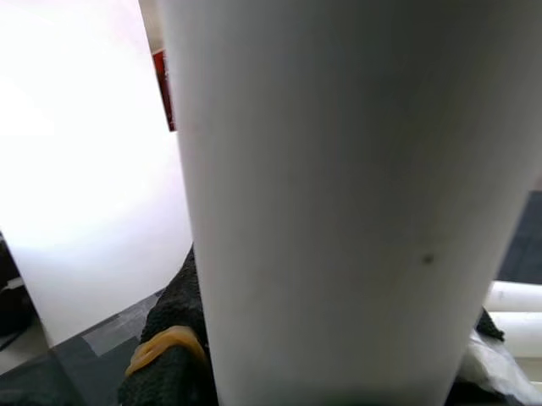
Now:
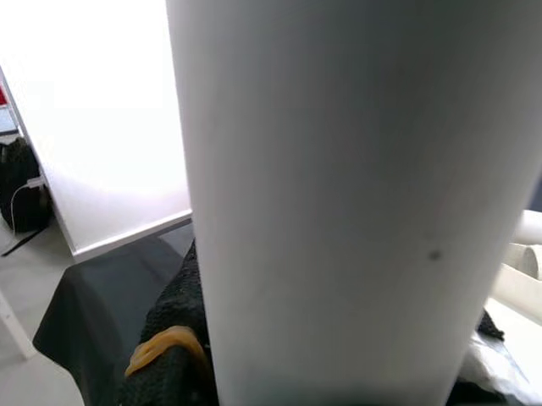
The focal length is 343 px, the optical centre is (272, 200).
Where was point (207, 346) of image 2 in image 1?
on the gripper
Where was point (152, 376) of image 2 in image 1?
on the gripper
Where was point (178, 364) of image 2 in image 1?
on the gripper
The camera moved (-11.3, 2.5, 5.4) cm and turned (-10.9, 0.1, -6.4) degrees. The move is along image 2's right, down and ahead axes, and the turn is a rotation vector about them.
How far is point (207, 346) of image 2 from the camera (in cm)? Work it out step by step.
Match in image 1: it moves with the camera, so can't triangulate
Depth ≈ 6.8 cm
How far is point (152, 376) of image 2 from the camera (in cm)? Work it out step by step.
Match in image 1: it moves with the camera, so can't triangulate
Depth ≈ 6.4 cm
